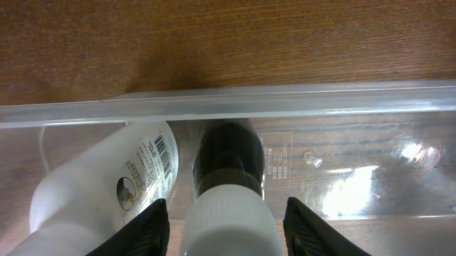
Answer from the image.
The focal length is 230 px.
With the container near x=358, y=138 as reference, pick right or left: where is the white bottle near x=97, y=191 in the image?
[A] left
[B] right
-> [A] left
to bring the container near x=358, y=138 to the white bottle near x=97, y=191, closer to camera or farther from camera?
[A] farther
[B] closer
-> [B] closer
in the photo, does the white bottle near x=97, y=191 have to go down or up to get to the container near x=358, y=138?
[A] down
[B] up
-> [B] up
